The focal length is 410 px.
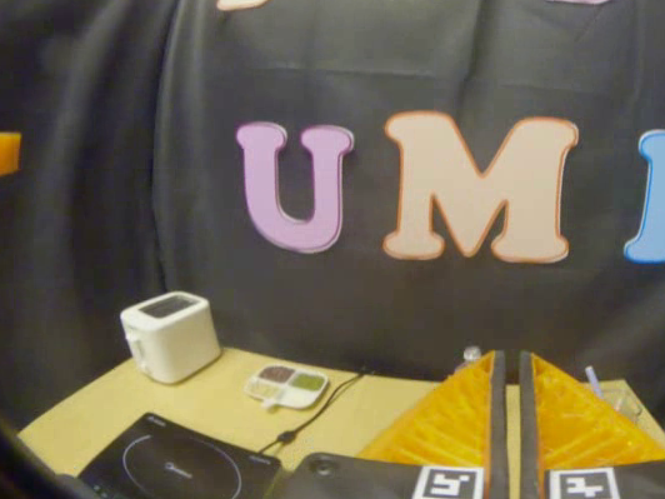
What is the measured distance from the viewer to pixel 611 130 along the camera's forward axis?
23.32 inches

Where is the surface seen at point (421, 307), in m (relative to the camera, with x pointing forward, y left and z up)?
(0.842, -0.185, -0.141)

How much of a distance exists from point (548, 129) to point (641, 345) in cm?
59.8

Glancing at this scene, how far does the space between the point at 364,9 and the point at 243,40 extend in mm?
303

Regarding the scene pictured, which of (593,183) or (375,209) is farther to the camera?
(375,209)

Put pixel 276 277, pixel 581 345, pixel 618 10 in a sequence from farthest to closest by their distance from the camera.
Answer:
pixel 276 277 > pixel 581 345 > pixel 618 10

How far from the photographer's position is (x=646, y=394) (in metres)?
0.721

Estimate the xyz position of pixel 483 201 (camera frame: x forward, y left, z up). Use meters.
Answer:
(0.724, -0.288, 0.103)

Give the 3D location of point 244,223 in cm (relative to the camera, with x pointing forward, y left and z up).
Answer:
(94.8, 21.5, 6.1)

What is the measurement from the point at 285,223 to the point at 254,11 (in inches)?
22.08

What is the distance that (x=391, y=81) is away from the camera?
729mm

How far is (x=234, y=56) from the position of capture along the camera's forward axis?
0.840 m

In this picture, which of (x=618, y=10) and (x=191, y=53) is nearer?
(x=618, y=10)

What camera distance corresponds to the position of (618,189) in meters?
0.621

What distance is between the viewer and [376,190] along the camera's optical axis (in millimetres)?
800

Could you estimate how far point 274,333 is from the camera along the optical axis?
102.3 cm

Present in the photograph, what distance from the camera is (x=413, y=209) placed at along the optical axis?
0.782 m

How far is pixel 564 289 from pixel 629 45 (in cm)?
60.6

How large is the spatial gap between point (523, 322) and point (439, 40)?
0.691m

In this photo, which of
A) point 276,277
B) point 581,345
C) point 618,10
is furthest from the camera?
point 276,277

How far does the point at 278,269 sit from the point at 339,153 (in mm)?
340

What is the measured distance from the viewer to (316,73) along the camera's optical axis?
2.571 feet
